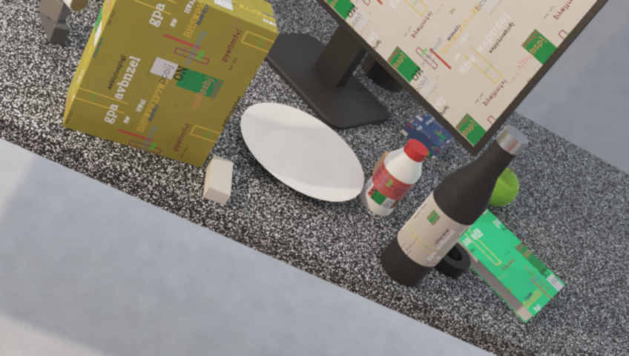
**Question:** The block at column 218, row 179 is less than 400mm from camera, true?
**Answer:** No.

**Question:** Does the bottle at column 394, row 178 sit beyond the 710mm mark from the camera?
**Answer:** Yes.

**Question:** i need the depth for the surface at column 90, row 294
In millimeters, please.
**Answer:** 1590mm.

